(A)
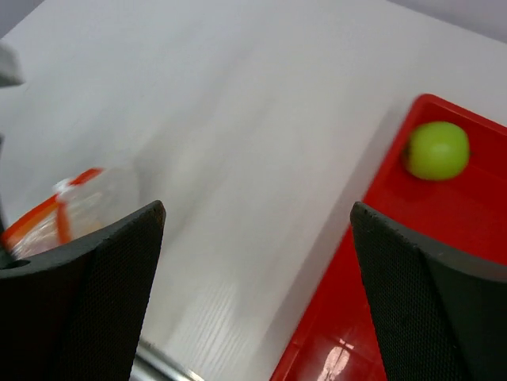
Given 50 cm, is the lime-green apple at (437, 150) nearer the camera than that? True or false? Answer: True
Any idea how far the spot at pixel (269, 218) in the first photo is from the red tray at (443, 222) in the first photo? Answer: The distance is about 24.0 cm.
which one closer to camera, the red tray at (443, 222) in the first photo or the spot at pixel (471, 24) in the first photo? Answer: The red tray at (443, 222) in the first photo sits closer.
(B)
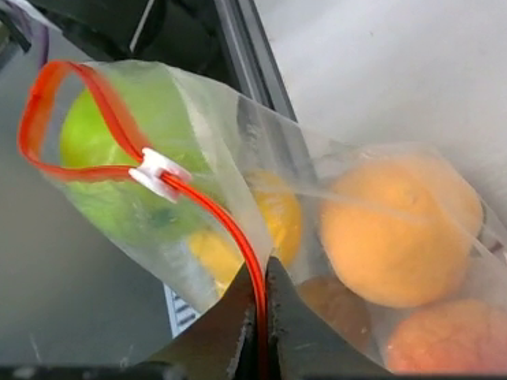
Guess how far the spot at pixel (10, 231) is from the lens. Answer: It's roughly 60.4 cm from the lens.
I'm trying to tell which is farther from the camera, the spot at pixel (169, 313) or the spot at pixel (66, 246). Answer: The spot at pixel (66, 246), it's more distant.
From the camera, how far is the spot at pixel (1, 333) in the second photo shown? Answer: Looks like 55.8 cm.
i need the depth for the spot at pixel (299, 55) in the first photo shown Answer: Its depth is about 53.5 cm.
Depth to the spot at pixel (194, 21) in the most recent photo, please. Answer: Looks like 46.0 cm.
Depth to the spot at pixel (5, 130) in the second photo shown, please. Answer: Somewhere near 66.7 cm.
